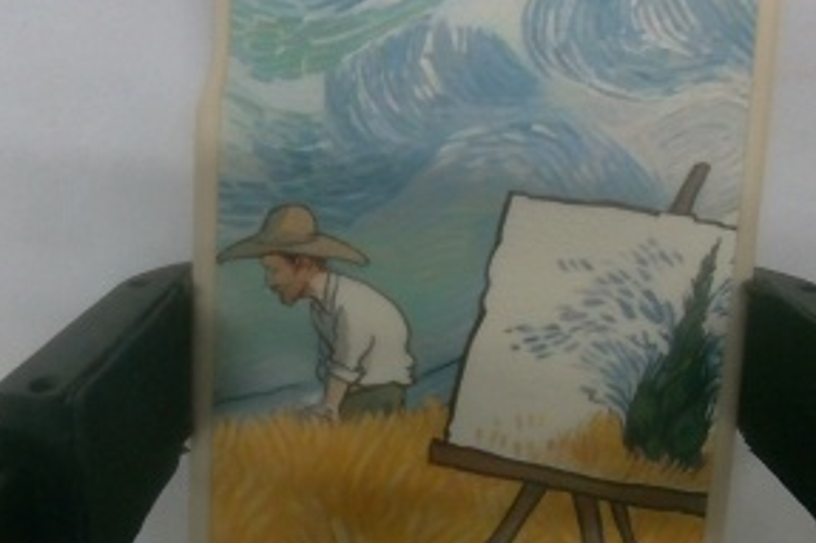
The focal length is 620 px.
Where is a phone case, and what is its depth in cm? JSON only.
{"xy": [484, 103], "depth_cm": 7.5}
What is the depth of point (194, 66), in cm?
9.5
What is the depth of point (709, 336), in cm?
8.0
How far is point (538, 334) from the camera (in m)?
0.08
